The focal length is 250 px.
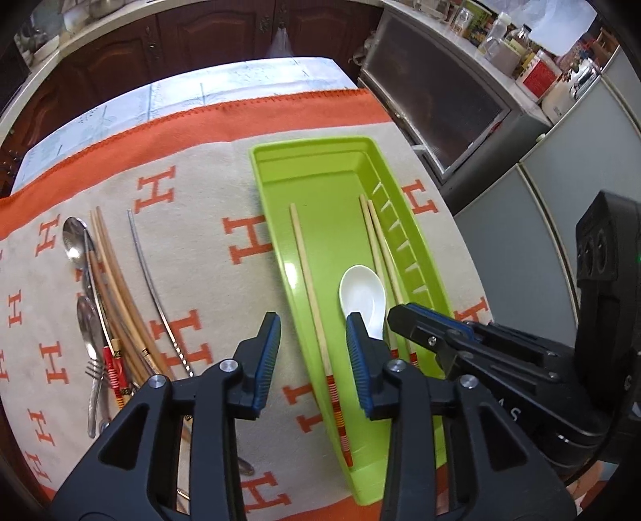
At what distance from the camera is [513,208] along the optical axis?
428 mm

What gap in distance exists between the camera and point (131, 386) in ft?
0.436

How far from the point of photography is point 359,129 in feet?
0.910

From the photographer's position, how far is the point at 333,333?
187 millimetres

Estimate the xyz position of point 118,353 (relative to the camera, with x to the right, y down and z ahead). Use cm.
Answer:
(-15.2, 7.9, 13.4)

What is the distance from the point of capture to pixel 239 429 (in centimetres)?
14.7

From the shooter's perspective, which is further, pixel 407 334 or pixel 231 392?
pixel 407 334

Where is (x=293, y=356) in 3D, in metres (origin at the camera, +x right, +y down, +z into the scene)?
(-0.016, 0.079, 0.176)

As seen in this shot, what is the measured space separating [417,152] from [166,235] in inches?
26.06

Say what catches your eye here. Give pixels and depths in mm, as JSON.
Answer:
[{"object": "green tray", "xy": [321, 160], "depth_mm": 222}, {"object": "white spoon", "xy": [363, 297], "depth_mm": 197}, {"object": "tabletop", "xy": [192, 248], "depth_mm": 191}]

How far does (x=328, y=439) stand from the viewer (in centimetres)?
15.5

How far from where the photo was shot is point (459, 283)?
21.9 centimetres

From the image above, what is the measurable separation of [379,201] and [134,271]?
0.233 m

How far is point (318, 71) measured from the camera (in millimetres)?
333

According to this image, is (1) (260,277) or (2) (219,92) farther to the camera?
(2) (219,92)

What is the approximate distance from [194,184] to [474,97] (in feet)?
2.040

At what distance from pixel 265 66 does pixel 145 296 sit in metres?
0.382

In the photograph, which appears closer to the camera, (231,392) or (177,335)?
(231,392)
